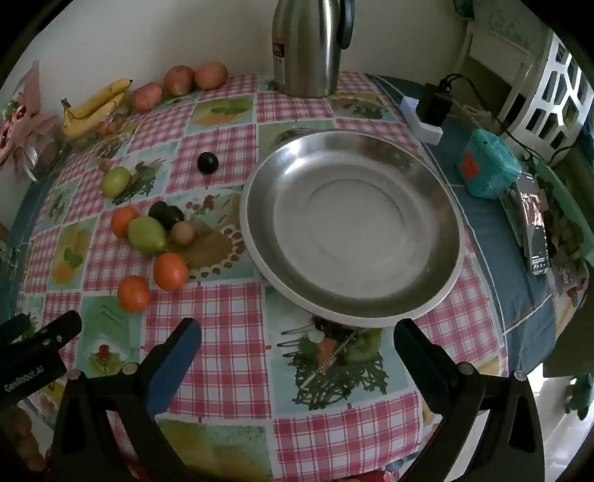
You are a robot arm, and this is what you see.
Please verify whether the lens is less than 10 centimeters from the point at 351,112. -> nope
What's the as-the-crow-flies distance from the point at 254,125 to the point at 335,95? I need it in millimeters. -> 184 millimeters
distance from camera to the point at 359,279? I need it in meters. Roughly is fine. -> 0.21 meters
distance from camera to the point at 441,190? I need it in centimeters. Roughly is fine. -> 22 centimeters
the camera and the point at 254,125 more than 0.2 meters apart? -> yep
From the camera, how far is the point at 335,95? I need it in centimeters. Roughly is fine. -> 35 centimeters
